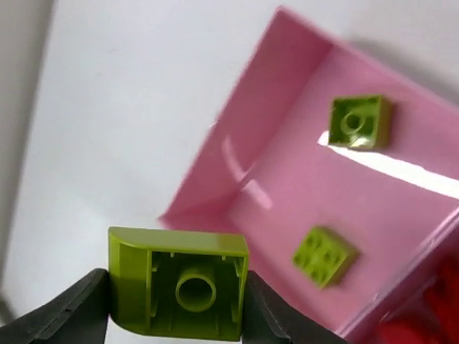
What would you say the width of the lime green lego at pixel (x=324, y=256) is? 34 mm
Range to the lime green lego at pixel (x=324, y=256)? 273 mm
